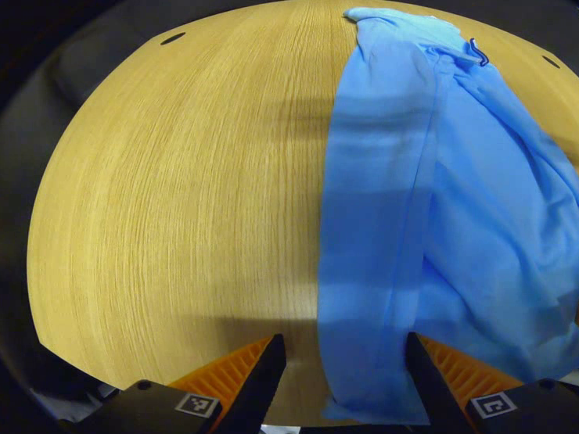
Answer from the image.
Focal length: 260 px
What distance separates the table at (158, 214) from the camera, in cm? Answer: 17.6cm
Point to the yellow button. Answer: I can't find the yellow button in this picture.
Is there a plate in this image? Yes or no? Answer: no
